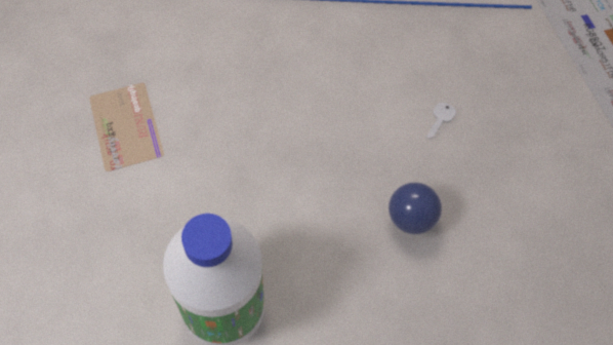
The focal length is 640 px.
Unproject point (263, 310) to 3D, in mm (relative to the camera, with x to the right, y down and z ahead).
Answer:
(-34, 108, 502)

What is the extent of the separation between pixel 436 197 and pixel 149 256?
238 millimetres

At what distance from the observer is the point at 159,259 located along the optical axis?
519 mm

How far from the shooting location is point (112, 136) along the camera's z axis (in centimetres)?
57.3

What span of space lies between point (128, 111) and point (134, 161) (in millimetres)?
55

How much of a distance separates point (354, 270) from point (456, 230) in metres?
0.095

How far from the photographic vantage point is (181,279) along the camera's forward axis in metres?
0.397

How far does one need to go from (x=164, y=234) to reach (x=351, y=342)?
0.175m

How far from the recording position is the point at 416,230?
515 millimetres

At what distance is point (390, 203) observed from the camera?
52.4cm

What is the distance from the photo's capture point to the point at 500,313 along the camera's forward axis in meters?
0.511

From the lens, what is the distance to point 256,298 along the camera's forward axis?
435 mm

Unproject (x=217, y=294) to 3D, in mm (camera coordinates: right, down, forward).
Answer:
(-55, 76, 396)

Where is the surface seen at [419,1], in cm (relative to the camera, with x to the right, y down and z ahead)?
(11.6, -17.6, 66.1)

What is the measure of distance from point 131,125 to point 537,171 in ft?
1.203

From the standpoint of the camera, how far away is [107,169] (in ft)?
1.824

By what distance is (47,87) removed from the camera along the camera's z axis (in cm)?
59.7
